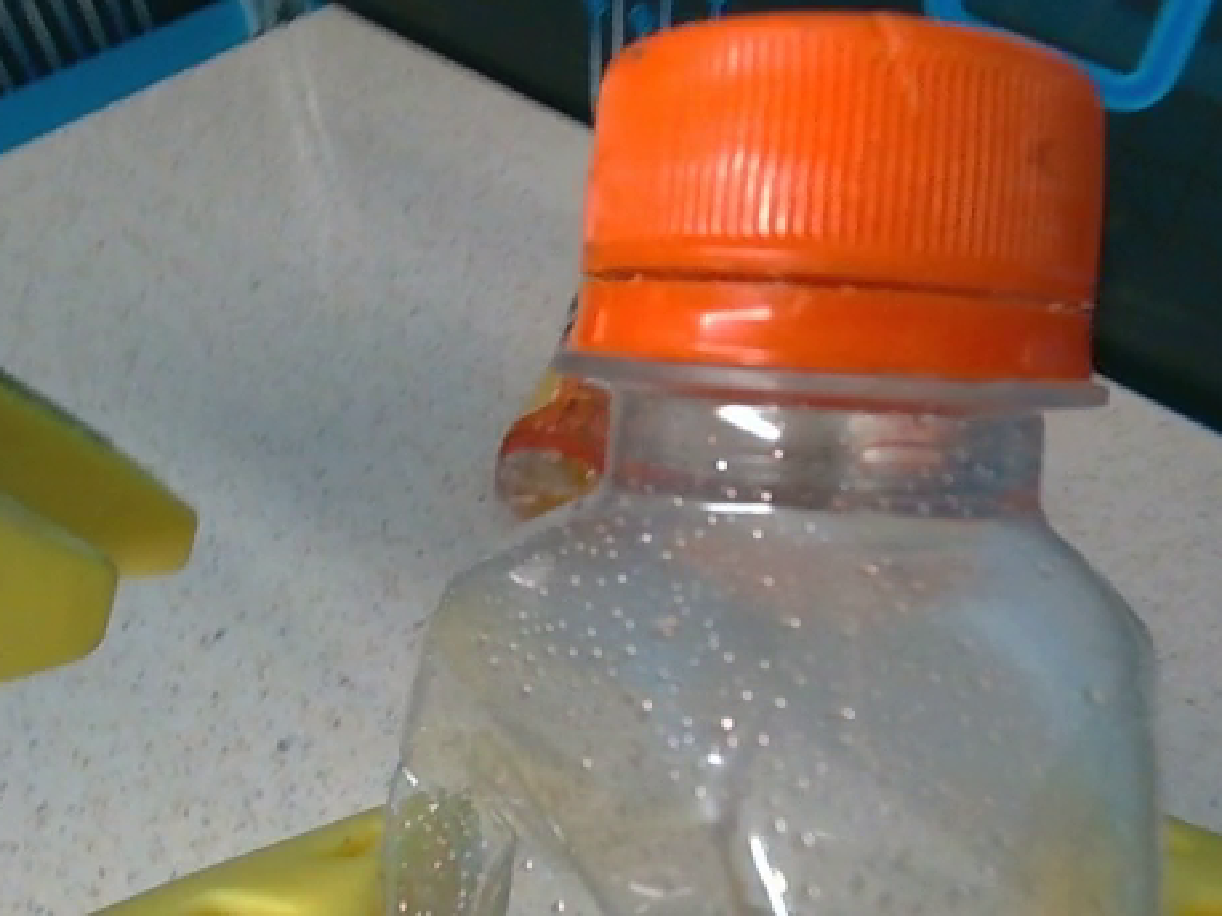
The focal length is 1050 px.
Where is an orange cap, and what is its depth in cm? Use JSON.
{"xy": [837, 193], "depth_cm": 6.6}
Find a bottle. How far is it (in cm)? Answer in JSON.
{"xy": [770, 800], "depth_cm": 6.2}
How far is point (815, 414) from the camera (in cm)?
7.1
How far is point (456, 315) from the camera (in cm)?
59.0
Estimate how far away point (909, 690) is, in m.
0.067
